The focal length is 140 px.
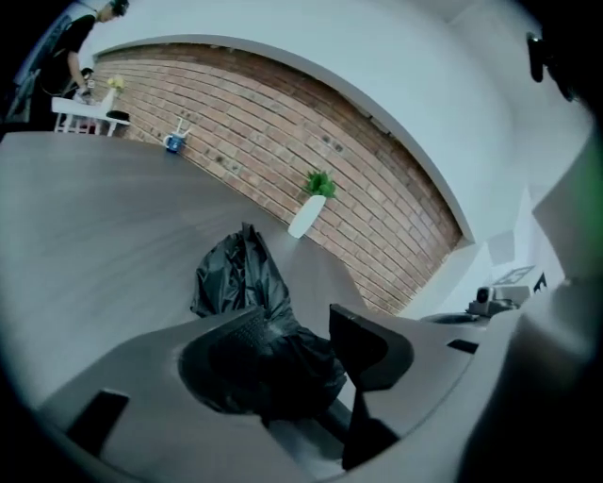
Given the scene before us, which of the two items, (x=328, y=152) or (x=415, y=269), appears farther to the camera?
(x=415, y=269)

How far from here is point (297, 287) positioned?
0.31 metres

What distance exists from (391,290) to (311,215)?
0.78 meters

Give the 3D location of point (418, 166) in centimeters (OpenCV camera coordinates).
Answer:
(65.5, -40.0, 60.7)

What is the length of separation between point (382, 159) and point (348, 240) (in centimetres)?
45.7

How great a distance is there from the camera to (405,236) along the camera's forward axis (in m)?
0.73

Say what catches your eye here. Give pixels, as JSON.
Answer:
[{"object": "crumpled fabric", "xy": [236, 278]}]

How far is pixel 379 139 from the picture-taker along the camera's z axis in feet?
1.89

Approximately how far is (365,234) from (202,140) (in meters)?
1.01

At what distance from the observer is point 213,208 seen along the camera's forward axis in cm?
36.4

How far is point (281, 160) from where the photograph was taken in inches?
24.39

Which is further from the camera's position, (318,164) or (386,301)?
(386,301)

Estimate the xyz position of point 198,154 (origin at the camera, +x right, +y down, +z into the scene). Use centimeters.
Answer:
(-54.6, -44.5, 58.8)

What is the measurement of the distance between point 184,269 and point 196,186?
1.261ft

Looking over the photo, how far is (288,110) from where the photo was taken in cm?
54.2

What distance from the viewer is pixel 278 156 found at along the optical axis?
0.61m

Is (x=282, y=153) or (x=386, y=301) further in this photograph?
(x=386, y=301)

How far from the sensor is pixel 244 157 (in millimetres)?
609
